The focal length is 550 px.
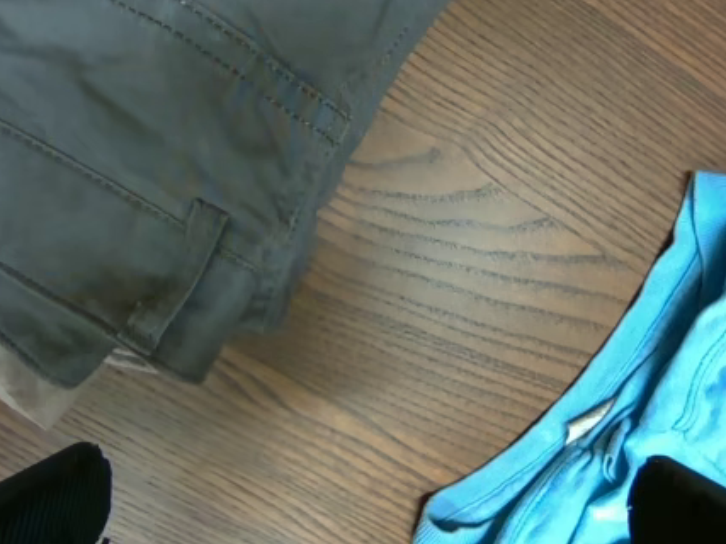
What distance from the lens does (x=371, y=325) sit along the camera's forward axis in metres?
0.250

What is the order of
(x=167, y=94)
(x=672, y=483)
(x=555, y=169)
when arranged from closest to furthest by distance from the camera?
(x=672, y=483)
(x=167, y=94)
(x=555, y=169)

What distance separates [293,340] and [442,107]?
0.400ft

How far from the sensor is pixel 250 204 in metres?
0.160

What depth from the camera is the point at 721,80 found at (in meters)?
0.252

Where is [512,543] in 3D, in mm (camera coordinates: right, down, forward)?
(72, 130, 259)

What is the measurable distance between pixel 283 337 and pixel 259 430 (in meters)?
0.045

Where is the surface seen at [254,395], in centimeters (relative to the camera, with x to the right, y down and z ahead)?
(-4.9, 5.5, 24.8)

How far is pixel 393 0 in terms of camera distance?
162 millimetres

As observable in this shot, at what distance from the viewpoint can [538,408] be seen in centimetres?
26.2

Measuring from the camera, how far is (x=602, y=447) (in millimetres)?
261

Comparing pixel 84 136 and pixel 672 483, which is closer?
pixel 672 483

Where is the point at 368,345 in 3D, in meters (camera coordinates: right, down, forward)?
(0.002, 0.034, 0.251)

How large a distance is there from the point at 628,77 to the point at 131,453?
28.0 centimetres

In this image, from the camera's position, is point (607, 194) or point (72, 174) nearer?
point (72, 174)

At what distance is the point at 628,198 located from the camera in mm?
254

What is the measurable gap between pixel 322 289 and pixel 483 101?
0.110 meters

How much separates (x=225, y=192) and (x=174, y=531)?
0.577 ft

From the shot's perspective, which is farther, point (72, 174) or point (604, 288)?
point (604, 288)

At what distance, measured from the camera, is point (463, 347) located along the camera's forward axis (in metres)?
0.255

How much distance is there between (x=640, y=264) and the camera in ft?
0.848

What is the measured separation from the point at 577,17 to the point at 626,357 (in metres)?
0.158

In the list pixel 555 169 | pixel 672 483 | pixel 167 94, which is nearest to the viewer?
pixel 672 483
